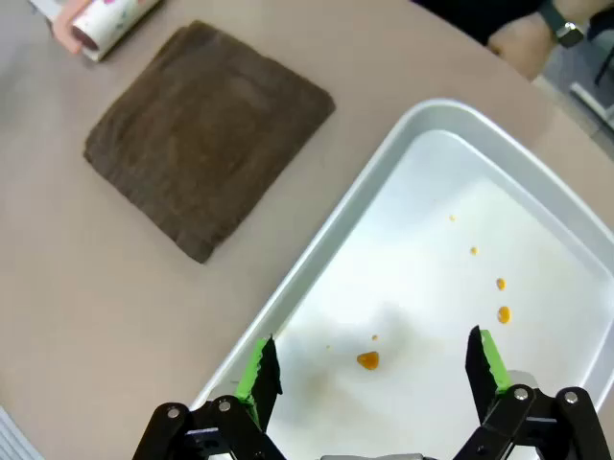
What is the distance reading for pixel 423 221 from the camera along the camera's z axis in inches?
9.84

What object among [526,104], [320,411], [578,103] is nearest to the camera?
[320,411]

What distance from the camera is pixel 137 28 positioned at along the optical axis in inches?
11.45

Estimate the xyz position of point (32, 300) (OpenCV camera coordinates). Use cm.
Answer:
(-24.4, 5.5, 24.8)

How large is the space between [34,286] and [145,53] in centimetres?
24.3

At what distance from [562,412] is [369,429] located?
0.607ft

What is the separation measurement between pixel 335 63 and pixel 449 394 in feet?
0.93

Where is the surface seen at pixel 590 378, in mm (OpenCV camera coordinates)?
(261, 125, 220)

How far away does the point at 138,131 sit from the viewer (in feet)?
0.84

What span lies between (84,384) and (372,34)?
0.40m

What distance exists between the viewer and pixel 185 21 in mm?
289

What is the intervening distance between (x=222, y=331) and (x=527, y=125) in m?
0.31

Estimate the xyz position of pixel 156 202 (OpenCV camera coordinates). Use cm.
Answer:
(-10.8, -2.8, 24.5)

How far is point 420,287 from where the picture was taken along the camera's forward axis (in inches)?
9.54

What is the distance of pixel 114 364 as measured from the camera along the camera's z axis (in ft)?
0.78

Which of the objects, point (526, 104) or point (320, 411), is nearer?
point (320, 411)

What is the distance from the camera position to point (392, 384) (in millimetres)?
231

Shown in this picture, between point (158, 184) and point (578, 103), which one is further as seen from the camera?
point (578, 103)

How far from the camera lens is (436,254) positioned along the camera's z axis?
246 millimetres

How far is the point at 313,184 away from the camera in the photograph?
0.842 ft

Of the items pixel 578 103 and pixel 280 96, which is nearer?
pixel 280 96

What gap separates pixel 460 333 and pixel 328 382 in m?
0.10

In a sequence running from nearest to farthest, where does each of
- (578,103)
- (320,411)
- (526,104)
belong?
1. (320,411)
2. (526,104)
3. (578,103)
